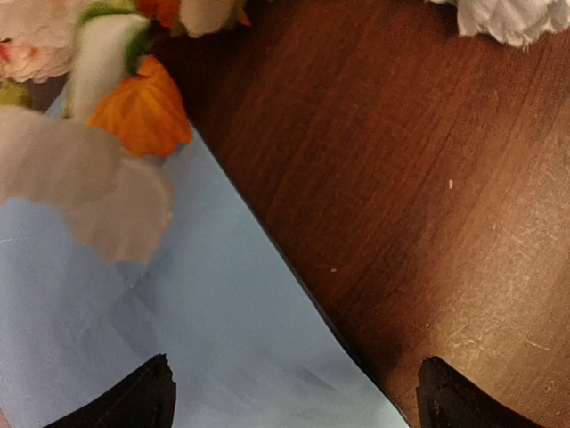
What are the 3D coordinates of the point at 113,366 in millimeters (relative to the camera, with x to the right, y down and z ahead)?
(-112, 90, 149)

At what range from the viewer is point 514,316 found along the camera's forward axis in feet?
0.316

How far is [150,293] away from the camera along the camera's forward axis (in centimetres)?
13.5

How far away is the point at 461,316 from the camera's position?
10.2 centimetres

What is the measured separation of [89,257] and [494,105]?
8.40 inches

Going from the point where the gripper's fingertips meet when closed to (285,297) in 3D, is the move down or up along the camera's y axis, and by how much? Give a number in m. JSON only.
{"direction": "up", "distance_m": 0.023}

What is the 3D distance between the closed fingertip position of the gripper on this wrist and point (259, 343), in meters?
0.034

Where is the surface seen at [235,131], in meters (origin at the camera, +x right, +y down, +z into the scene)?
(-0.023, -0.038, 0.118)

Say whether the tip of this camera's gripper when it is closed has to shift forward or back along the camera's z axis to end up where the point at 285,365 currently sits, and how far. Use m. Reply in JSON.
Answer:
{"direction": "forward", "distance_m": 0.028}

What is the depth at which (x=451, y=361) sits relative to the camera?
4.10 inches

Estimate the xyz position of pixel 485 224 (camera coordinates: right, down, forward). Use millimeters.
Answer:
(73, 0, 98)

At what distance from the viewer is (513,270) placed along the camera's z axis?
9.6 cm

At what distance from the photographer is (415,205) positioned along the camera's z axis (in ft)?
0.341

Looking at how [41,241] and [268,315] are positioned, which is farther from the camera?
[41,241]

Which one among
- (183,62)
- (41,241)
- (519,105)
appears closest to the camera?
(519,105)

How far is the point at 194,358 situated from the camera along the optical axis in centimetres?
13.2

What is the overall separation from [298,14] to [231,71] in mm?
39

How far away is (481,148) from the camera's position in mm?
96

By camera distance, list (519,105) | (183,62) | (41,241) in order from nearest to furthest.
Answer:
(519,105), (183,62), (41,241)

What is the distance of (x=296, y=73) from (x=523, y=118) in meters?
0.094

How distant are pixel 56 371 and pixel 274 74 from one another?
265mm

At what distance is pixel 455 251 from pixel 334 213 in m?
0.049

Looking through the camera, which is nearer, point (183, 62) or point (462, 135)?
point (462, 135)

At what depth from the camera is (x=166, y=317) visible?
134 mm

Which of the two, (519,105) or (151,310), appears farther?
(151,310)

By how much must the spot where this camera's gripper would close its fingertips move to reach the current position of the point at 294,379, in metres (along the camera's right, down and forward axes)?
(0.000, 0.016, 0.027)

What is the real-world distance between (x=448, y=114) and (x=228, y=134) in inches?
3.47
